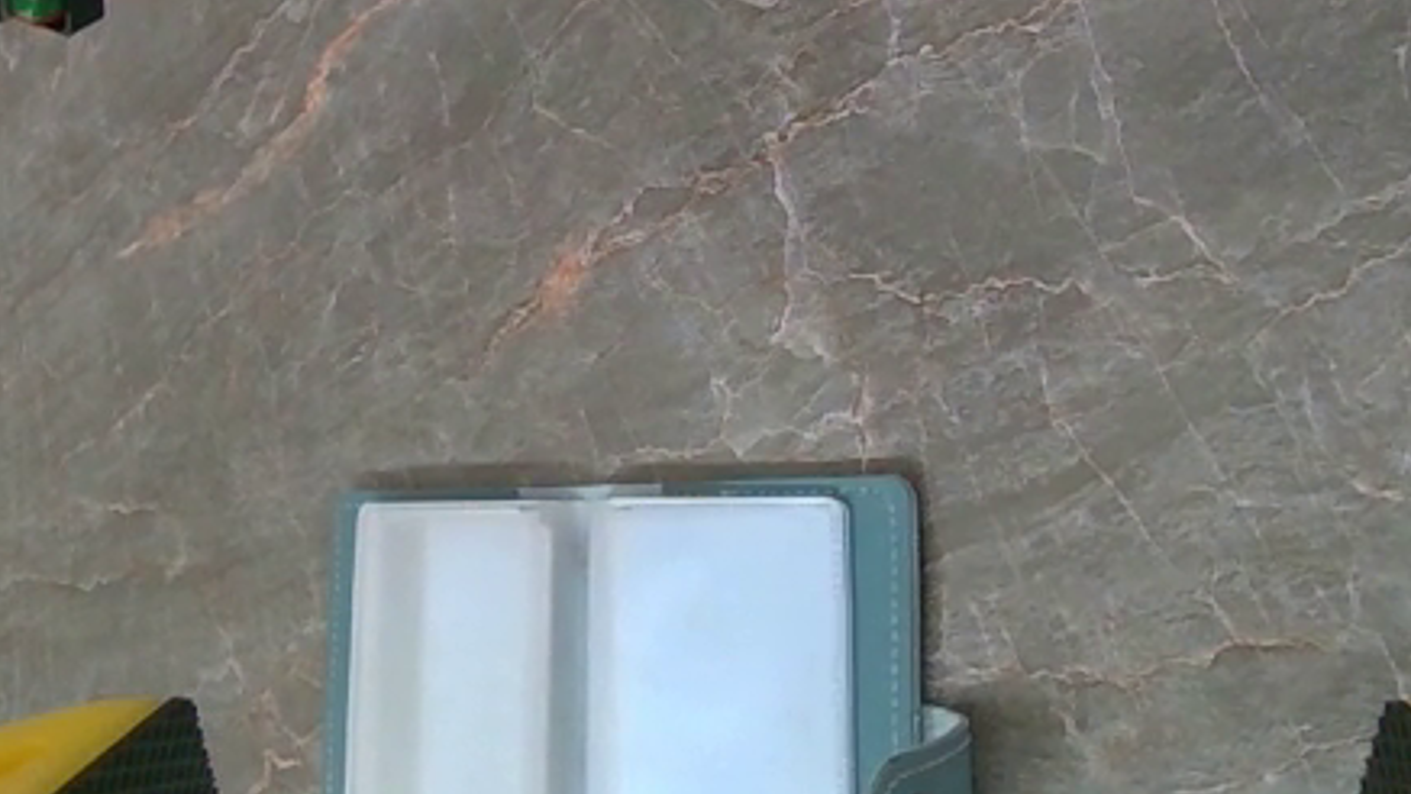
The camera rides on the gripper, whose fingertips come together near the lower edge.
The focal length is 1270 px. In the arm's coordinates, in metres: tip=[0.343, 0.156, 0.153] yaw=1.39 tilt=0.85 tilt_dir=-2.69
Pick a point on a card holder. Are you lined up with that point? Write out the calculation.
Card holder: at (624, 747)
Going straight down, the gripper lands at: (1243, 635)
Gap right in the picture ≈ -0.121 m
Gap up in the picture ≈ -0.026 m
Picture right, in the arm's axes = (cos(yaw), sin(yaw)) = (cos(1.39), sin(1.39)) = (0.180, 0.984)
Picture up, in the arm's axes = (-sin(yaw), cos(yaw)) = (-0.984, 0.180)
Move = gap right * picture right + gap up * picture up = -0.121 * (0.180, 0.984) + (-0.026) * (-0.984, 0.180) = (0.004, -0.124) m
Target = tip + move = (0.343, 0.156) + (0.004, -0.124) = (0.347, 0.032) m
Length of the move = sqrt(0.004^2 + (-0.124)^2) = 0.124 m
Lined up (within 0.02 m)? 0.124 >= 0.02, so no
